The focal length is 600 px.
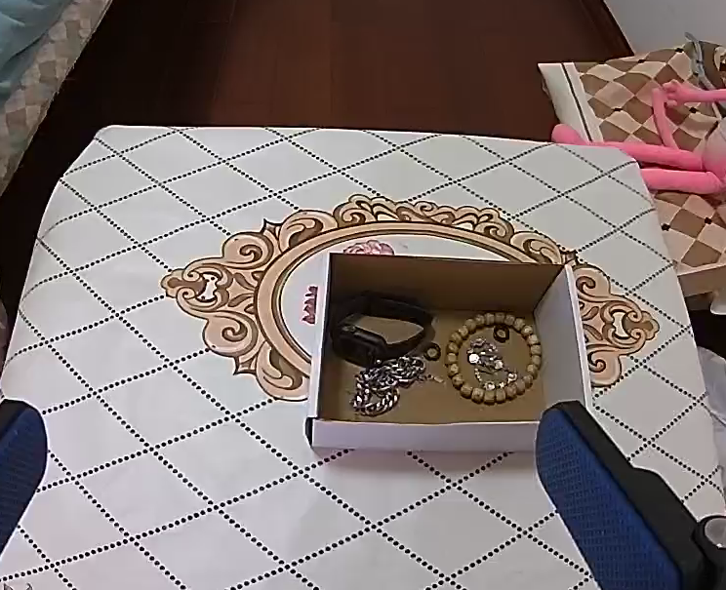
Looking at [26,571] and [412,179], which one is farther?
[412,179]

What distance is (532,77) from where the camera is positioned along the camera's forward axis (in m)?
1.33

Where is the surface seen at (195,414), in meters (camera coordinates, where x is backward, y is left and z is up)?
(-0.420, 0.120, -0.089)

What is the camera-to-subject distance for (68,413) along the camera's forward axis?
408 mm

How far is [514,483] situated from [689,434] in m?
0.16

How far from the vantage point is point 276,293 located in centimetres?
47.6

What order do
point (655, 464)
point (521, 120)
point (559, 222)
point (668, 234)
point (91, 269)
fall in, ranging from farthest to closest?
point (521, 120) > point (668, 234) > point (559, 222) > point (91, 269) > point (655, 464)

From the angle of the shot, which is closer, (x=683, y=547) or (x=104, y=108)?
(x=683, y=547)

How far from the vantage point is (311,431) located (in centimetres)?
37.6

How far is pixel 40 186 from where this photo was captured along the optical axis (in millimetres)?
1052

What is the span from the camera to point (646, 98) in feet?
3.08

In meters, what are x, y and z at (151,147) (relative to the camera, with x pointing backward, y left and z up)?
(-0.543, 0.204, 0.142)

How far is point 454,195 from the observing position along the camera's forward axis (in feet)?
1.77

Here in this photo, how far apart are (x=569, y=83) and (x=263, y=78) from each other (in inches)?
26.06

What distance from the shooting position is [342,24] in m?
1.38

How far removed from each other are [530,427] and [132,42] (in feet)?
4.38

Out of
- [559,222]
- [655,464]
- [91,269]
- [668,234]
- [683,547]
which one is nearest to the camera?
[683,547]

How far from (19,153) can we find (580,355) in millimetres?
612

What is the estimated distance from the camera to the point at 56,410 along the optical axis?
40.7 cm

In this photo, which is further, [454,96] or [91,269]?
[454,96]

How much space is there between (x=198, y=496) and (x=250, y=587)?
0.07 m

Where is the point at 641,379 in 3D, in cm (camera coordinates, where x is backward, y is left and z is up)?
(-46.0, -23.3, -7.5)

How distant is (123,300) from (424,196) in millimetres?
279
